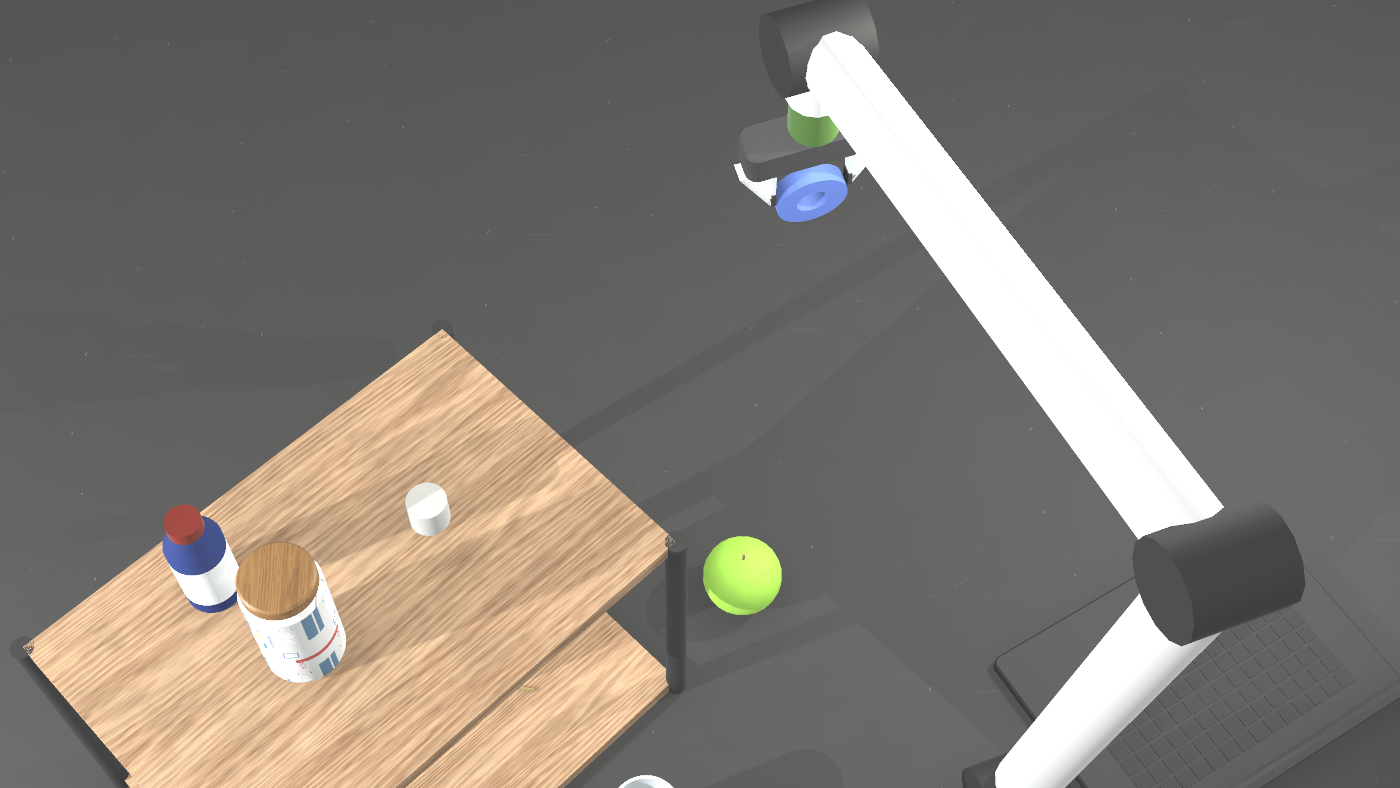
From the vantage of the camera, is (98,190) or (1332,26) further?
(1332,26)

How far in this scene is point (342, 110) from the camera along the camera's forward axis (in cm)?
221.6

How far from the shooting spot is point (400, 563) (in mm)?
1528

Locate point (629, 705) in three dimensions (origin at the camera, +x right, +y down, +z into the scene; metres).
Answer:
(-0.071, 0.314, 1.783)

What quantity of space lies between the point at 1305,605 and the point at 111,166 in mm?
1476

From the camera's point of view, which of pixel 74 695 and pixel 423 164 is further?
pixel 423 164

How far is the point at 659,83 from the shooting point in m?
2.246

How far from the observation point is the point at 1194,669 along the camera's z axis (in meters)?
1.816

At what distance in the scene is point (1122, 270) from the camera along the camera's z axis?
2.099 metres

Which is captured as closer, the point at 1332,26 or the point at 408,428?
the point at 408,428

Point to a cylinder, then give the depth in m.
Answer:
[428, 509], 1.520 m

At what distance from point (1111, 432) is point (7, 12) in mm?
1705

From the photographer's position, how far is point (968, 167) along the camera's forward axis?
2179 mm

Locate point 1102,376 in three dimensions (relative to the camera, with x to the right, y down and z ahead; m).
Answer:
(0.273, -0.012, 1.199)

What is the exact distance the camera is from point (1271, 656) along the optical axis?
182.5 cm

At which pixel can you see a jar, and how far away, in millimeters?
[290, 611], 1360 millimeters

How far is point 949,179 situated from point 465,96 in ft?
3.418

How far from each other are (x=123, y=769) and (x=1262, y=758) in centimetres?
112.3

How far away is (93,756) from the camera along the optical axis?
65.82 inches
